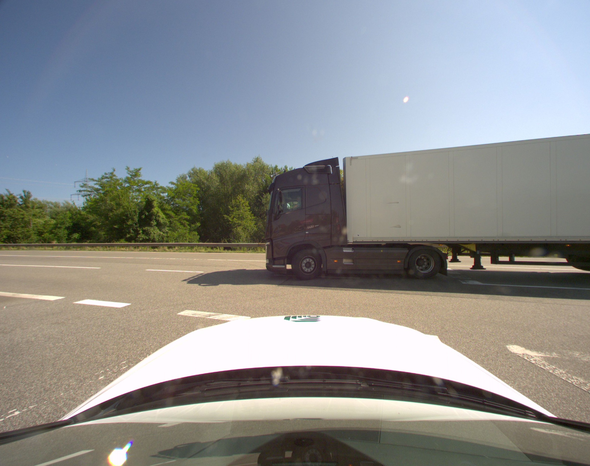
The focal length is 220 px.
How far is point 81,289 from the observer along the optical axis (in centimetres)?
649

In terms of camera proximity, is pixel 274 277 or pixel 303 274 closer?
pixel 303 274

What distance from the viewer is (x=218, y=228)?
3747 cm

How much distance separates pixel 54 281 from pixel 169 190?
90.8 ft

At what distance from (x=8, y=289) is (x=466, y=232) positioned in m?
14.0

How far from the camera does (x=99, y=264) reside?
478 inches

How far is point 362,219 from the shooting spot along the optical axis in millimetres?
7360

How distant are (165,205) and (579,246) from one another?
35.8 metres

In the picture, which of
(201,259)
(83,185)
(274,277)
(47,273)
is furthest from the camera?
(83,185)

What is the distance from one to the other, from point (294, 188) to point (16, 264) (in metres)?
17.1

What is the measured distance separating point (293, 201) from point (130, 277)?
687cm

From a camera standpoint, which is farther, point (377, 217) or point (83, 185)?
point (83, 185)

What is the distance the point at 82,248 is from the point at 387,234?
101 ft

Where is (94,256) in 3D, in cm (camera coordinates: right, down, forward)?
(-1531, 185, 1655)

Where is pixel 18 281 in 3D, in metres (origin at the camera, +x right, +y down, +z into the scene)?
(-9.95, 1.73, 7.82)

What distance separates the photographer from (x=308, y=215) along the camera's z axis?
7232 millimetres

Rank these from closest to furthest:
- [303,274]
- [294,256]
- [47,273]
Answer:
[303,274] < [294,256] < [47,273]

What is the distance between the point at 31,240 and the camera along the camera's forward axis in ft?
95.6

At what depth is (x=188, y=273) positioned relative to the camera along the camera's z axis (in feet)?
28.8

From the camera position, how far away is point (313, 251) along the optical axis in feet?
23.6

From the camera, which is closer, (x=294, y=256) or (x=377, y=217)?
(x=377, y=217)

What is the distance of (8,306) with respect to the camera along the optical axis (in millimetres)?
4904

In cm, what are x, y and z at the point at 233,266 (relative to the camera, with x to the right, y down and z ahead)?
(-308, 161, 1042)
